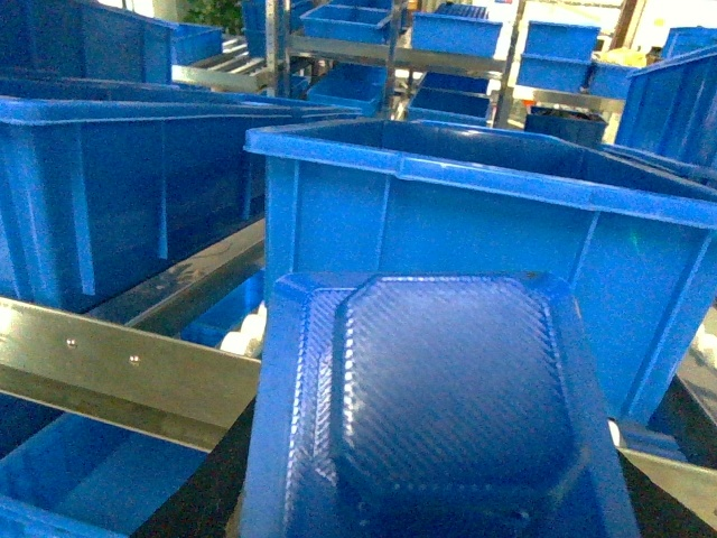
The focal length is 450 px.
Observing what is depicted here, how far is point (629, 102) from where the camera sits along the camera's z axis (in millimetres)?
939

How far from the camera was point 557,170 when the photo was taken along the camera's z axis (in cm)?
67.8

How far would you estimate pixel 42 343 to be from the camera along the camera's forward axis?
35.3cm

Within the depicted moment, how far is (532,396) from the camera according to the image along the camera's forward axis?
0.06m

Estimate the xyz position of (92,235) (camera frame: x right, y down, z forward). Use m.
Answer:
(-0.223, -0.035, 0.362)

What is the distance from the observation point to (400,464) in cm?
6.5

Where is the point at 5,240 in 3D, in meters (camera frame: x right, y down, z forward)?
(-0.271, -0.029, 0.335)

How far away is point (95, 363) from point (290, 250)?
0.18 meters

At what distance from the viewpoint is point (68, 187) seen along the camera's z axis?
1.121 ft

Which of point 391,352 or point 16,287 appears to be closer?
point 391,352

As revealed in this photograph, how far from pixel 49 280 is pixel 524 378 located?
0.39 meters

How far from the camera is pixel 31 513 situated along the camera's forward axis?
24.81 inches

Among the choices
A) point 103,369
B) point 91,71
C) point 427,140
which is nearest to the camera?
point 103,369

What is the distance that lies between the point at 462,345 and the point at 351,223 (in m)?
0.26

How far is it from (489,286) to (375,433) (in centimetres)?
2.8

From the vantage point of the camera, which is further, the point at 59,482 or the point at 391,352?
the point at 59,482

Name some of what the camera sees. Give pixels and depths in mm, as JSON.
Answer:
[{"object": "blue bin", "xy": [482, 224], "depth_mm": 301}]

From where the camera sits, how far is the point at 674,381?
0.36 metres
